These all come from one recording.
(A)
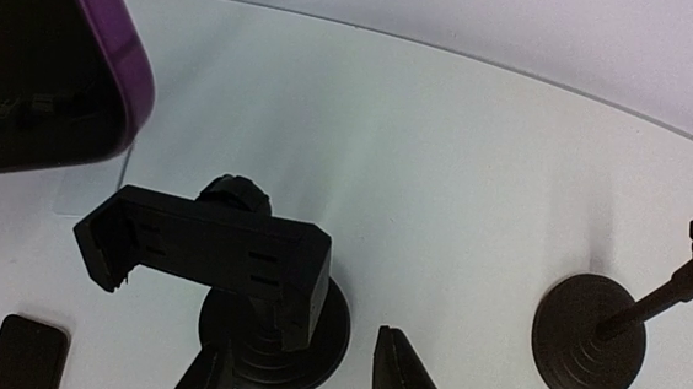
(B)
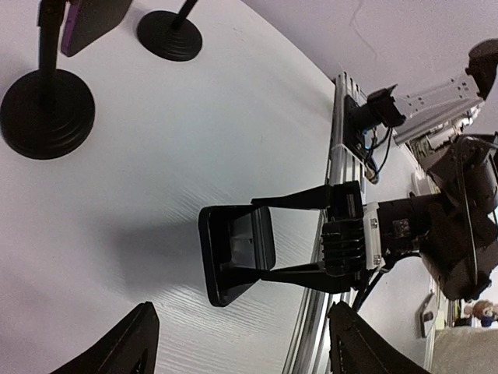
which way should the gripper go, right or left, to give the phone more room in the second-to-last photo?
right
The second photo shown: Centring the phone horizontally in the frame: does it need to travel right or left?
right
